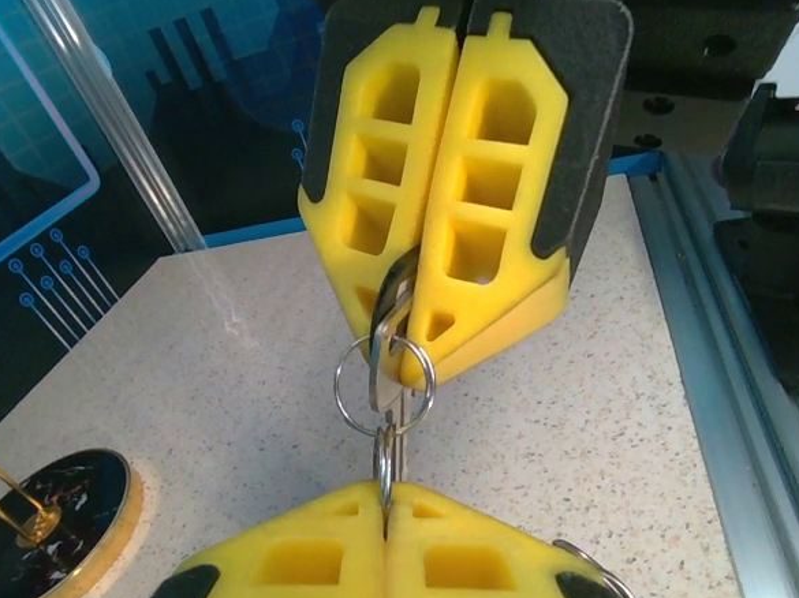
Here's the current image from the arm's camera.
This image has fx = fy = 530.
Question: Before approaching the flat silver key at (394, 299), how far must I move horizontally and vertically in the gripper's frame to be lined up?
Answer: right by 0.001 m, up by 0.032 m

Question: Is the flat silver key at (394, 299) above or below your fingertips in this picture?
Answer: above

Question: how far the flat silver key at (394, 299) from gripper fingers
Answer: 0.038 m

